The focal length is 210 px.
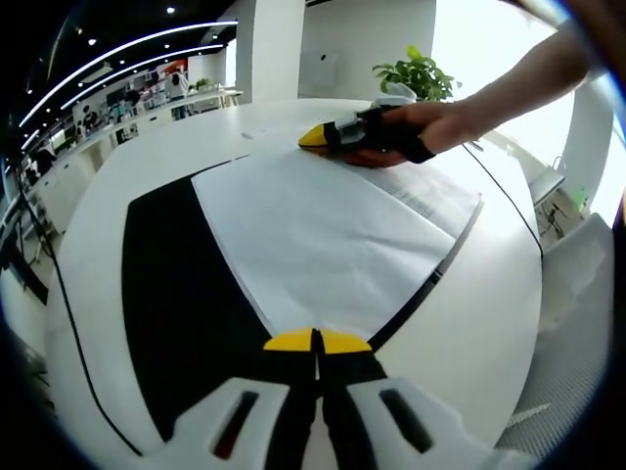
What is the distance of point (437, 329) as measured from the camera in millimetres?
126

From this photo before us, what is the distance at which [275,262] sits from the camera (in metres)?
0.161

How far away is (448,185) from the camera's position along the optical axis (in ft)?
0.915

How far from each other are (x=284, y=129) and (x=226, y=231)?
0.356 m

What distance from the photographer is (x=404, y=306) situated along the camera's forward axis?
0.140 meters

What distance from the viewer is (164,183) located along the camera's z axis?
0.252 meters

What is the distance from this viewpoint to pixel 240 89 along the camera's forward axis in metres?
2.271

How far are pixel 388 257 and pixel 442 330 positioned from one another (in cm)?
7.8

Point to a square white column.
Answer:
[266,49]

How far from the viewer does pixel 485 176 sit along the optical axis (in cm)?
39.6

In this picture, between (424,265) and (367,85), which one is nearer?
(424,265)

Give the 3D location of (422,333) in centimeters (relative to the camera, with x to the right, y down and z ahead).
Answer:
(7.8, 7.2, 12.5)

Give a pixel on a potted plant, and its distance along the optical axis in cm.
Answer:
(420,74), 58.6 cm

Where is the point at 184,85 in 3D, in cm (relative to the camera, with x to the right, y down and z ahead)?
(-268.8, -304.8, 272.2)

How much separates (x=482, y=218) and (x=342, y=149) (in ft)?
0.798

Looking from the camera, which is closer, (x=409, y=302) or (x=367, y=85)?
(x=409, y=302)

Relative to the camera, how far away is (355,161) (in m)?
0.280

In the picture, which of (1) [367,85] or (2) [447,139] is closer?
(2) [447,139]

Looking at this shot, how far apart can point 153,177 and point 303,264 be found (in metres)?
0.321
